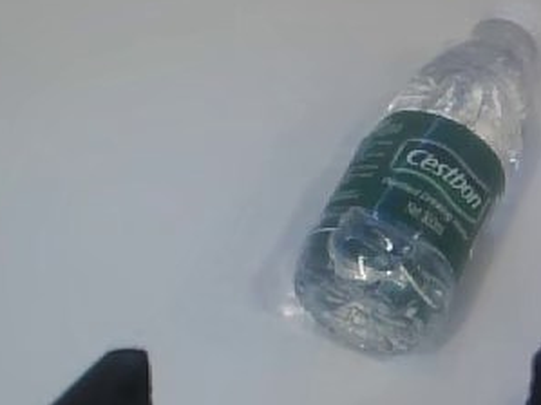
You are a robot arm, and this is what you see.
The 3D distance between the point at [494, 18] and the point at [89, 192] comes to 20.9 cm.
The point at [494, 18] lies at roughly 41.3 cm from the camera.
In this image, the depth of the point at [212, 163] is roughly 43.0 cm.
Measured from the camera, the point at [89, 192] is 42.7 cm away.
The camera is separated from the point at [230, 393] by 36.1 cm.
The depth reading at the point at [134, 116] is 45.3 cm.
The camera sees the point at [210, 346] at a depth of 37.4 cm.
